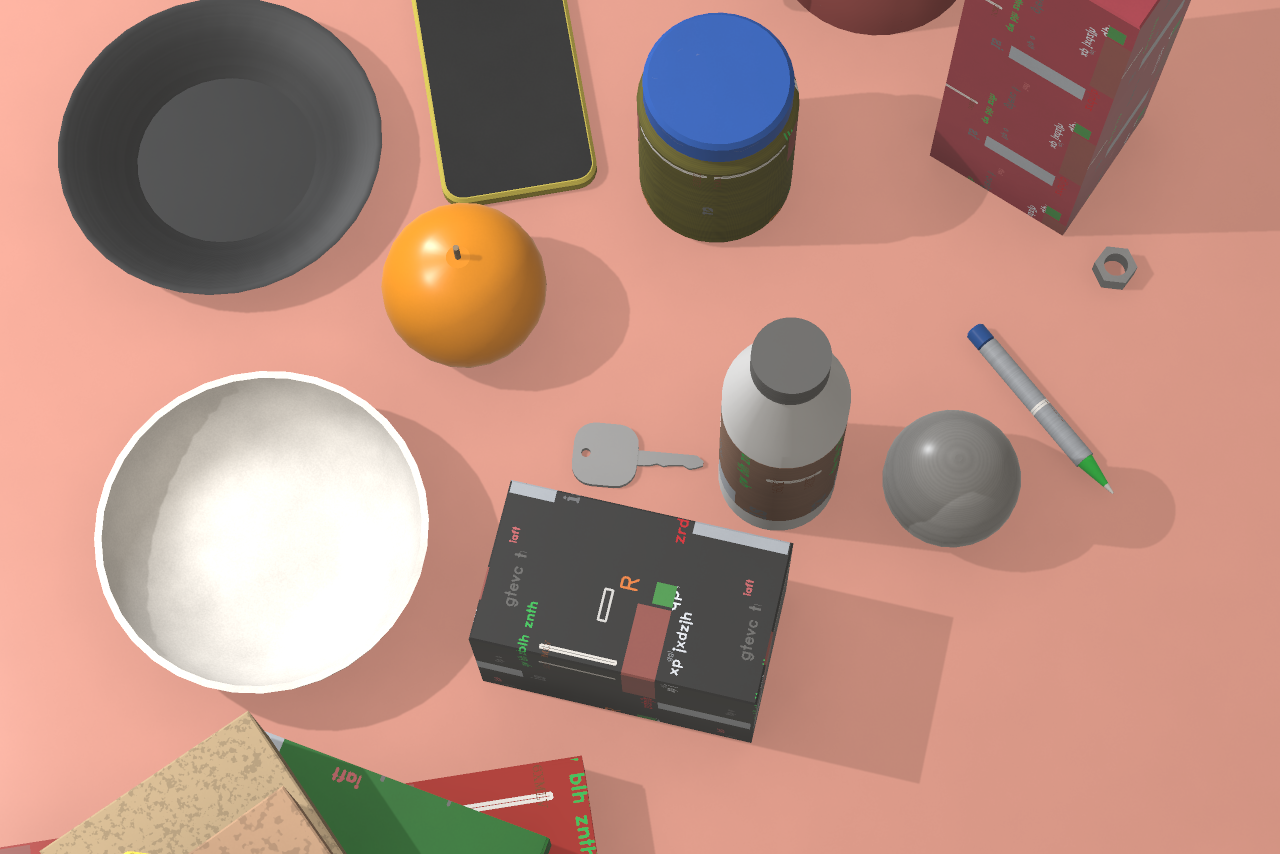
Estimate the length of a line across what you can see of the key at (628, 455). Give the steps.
Actual size ≈ 5.2 cm
Edges: (573, 455), (696, 455)
Size in the image = 696 - 573 = 123 px
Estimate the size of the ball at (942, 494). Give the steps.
Actual size ≈ 5.6 cm
Edges: (920, 539), (982, 417)
Size in the image = √((982 - 920)² + (539 - 417)²) = 137 px
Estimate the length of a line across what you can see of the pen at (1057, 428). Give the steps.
Actual size ≈ 9.1 cm
Edges: (973, 328), (1112, 492)
Size in the image = √((1112 - 973)² + (492 - 328)²) = 215 px
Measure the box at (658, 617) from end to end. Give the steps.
Actual size ≈ 11.4 cm
Edges: (485, 578), (773, 643)
Size in the image = √((773 - 485)² + (643 - 578)²) = 295 px
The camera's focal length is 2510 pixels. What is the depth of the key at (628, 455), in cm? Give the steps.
Distance = focal length · actual size / size in the image = 2510 · 5.2 / 123 = 106.1 cm
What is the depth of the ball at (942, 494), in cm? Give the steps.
Distance = focal length · actual size / size in the image = 2510 · 5.6 / 137 = 102.6 cm
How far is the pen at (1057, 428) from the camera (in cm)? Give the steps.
Distance = focal length · actual size / size in the image = 2510 · 9.1 / 215 = 106.2 cm
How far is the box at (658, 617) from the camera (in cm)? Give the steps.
Distance = focal length · actual size / size in the image = 2510 · 11.4 / 295 = 97.0 cm
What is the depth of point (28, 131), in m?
1.124
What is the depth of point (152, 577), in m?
1.045
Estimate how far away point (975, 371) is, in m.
1.081
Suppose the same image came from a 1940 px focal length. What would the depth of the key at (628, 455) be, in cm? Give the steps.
Distance = focal length · actual size / size in the image = 1940 · 5.2 / 123 = 82.0 cm
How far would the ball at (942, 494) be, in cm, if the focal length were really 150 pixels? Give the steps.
Distance = focal length · actual size / size in the image = 150 · 5.6 / 137 = 6.1 cm
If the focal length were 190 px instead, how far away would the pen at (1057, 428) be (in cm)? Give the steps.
Distance = focal length · actual size / size in the image = 190 · 9.1 / 215 = 8.0 cm
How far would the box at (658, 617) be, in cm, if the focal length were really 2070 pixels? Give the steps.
Distance = focal length · actual size / size in the image = 2070 · 11.4 / 295 = 80.0 cm
